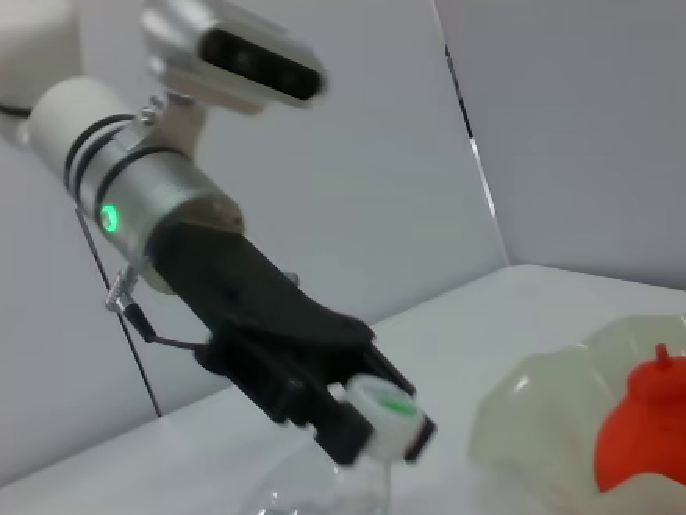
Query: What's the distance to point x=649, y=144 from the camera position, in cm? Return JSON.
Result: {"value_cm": 77.0}
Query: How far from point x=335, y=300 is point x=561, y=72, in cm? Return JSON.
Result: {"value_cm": 30.7}
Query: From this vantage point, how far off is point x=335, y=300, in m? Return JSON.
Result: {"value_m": 0.950}
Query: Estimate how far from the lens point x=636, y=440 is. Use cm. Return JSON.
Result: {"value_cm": 46.4}
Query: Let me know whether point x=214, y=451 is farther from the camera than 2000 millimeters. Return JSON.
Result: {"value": false}
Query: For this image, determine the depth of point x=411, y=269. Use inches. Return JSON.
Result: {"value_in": 38.5}
